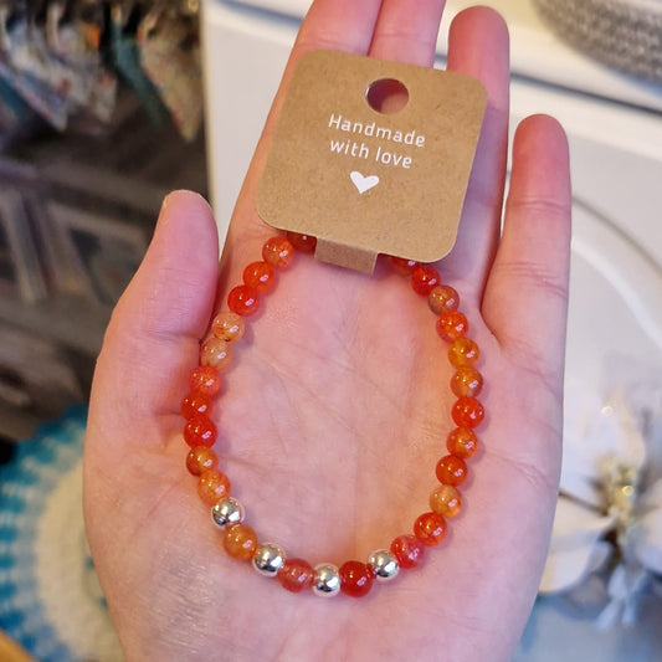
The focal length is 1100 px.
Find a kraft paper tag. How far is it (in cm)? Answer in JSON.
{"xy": [371, 160], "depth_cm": 21.9}
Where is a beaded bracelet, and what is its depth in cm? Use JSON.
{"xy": [445, 468], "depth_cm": 20.8}
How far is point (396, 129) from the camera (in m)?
0.220
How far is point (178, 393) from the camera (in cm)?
21.2
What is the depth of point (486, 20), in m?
0.227
